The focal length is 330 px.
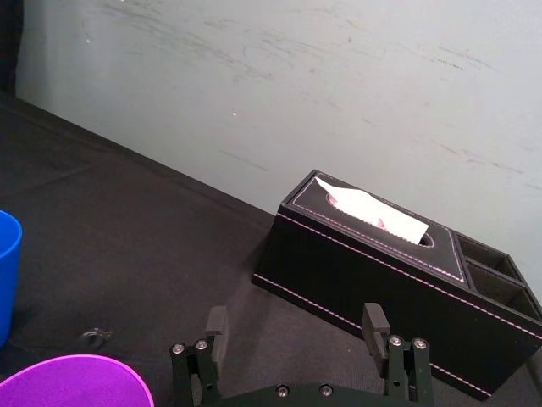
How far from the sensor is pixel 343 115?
64.0 cm

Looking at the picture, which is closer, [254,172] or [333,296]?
[333,296]

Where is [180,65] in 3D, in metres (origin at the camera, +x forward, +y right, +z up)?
(0.718, -0.203, 0.310)

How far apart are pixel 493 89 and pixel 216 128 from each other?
52.8cm

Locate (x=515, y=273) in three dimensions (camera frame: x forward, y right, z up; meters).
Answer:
(0.326, 0.238, -0.064)

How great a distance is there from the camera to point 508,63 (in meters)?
0.524

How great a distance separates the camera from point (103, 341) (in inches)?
9.32

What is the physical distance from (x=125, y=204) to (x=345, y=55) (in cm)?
46.0

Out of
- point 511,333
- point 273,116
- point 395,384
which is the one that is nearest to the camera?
point 395,384

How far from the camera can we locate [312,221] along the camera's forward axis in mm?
290

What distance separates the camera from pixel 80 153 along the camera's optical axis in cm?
45.3

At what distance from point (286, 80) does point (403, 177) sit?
295mm

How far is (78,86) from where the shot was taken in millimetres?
830

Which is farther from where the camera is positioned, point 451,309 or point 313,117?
point 313,117

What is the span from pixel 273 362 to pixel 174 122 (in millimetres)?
645

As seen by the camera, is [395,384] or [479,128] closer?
[395,384]

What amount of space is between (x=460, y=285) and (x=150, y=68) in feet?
2.438

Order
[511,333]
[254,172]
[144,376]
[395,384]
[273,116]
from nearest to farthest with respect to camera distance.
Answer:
[395,384] < [144,376] < [511,333] < [273,116] < [254,172]

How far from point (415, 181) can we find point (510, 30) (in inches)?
10.75

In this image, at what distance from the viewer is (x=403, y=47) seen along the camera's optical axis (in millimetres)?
566

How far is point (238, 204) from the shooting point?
46.8 centimetres

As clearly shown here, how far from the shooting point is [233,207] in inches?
17.99

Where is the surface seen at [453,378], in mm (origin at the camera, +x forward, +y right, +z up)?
(297, 161, -153)
